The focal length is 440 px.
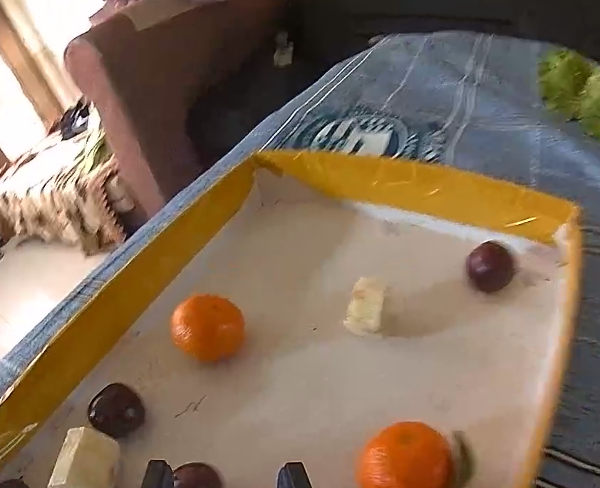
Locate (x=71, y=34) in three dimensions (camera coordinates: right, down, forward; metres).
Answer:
(-1.402, -1.525, 2.442)

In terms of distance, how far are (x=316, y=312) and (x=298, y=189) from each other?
11.1 centimetres

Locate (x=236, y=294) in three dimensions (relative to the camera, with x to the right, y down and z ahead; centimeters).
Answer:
(-3.8, 3.0, 26.0)

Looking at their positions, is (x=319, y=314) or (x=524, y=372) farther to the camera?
(x=319, y=314)

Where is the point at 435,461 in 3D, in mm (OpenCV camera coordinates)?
(49, 70, 132)

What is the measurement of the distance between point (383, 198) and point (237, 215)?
10.4 cm

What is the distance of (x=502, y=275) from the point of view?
21.5 centimetres

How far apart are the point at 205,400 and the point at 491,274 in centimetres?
16.3

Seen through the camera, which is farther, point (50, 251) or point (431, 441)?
point (50, 251)

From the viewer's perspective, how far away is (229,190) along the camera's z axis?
1.015ft

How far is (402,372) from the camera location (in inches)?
7.79

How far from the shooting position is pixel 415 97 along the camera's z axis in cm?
43.9

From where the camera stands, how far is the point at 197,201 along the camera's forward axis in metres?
0.29

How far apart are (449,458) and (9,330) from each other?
6.682 ft

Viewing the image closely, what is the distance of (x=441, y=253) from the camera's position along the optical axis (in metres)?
0.26

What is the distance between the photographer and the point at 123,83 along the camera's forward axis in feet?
3.78

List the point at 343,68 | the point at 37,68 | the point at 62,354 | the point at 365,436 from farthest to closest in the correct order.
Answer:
the point at 37,68, the point at 343,68, the point at 62,354, the point at 365,436

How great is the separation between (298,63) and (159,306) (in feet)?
4.61

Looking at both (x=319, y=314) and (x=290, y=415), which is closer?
(x=290, y=415)

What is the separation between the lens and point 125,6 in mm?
1170

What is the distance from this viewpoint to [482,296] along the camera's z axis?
0.733 ft

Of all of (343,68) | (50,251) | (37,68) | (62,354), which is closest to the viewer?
(62,354)

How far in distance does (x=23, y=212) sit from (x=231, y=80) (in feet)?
4.44
